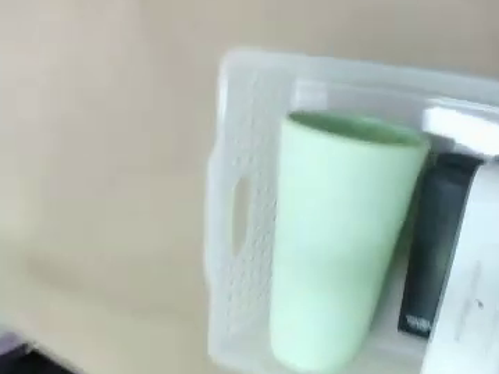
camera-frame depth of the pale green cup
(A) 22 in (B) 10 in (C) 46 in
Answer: B
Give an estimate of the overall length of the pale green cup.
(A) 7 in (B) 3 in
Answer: A
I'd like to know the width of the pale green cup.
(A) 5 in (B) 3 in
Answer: B
